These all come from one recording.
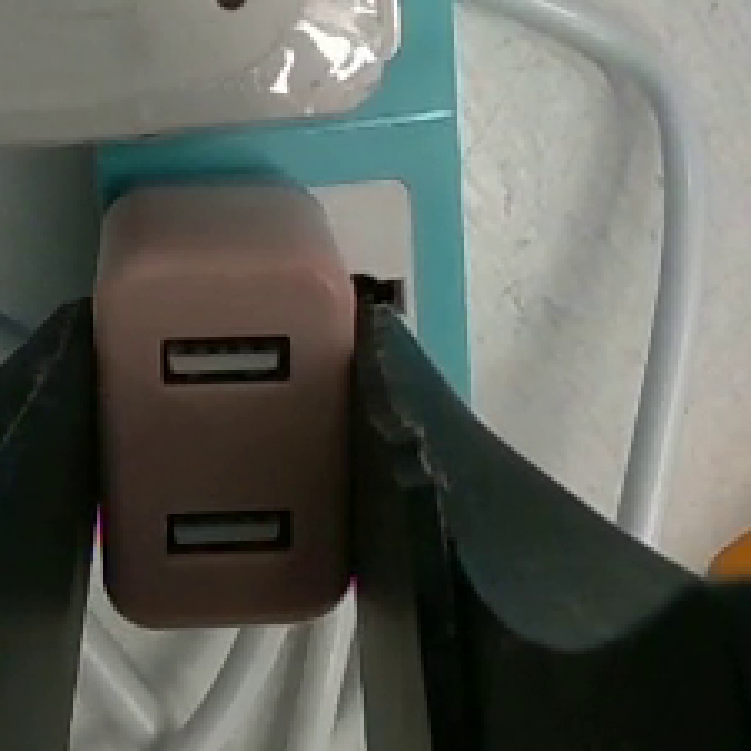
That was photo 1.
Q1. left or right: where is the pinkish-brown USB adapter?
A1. left

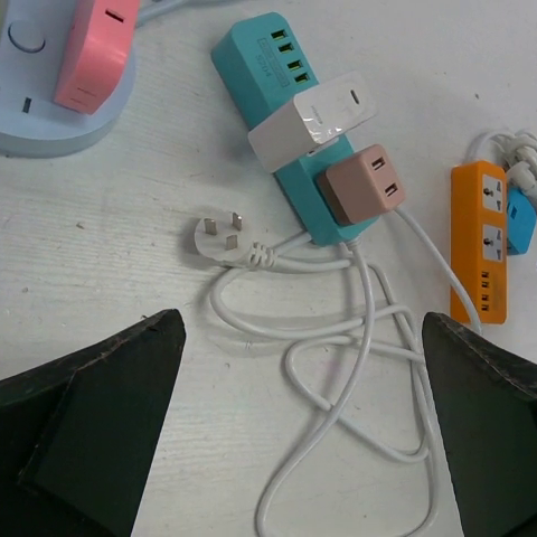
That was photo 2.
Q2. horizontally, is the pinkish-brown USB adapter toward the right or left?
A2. right

